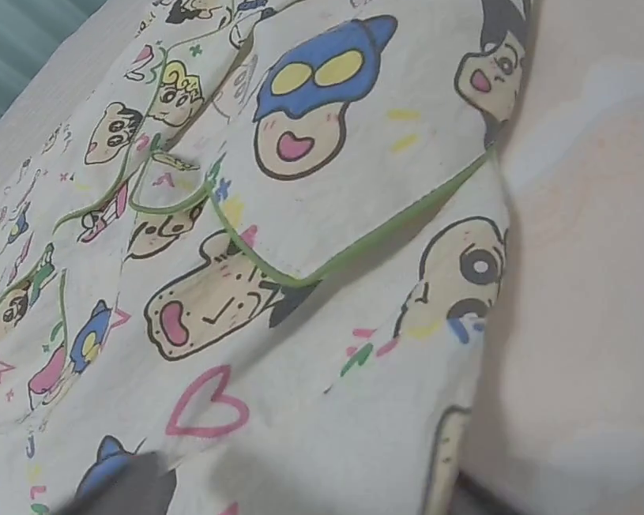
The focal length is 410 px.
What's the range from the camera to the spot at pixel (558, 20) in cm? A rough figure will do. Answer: 12
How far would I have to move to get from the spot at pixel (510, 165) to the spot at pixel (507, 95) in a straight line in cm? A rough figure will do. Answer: 2
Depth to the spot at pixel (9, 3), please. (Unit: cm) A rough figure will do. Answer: 110
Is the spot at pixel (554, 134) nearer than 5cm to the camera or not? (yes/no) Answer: No.
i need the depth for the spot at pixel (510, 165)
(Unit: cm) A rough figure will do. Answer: 11
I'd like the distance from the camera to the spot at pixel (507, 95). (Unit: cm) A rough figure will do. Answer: 11
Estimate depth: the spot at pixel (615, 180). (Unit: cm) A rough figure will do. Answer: 9
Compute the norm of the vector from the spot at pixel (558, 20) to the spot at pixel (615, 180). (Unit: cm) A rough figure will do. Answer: 7
